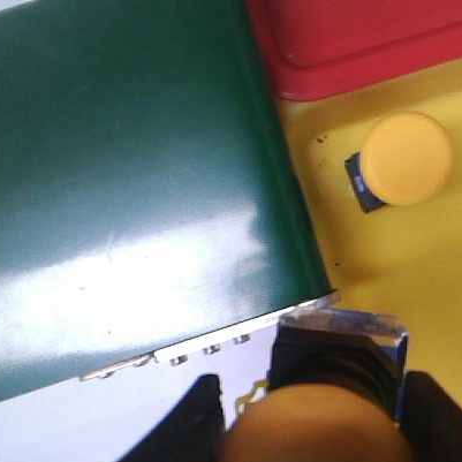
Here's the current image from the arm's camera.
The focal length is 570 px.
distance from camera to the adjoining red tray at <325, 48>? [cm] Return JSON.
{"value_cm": 30.0}
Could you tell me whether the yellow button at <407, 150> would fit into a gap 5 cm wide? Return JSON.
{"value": true}
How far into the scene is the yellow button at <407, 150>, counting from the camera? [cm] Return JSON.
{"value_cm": 23.1}
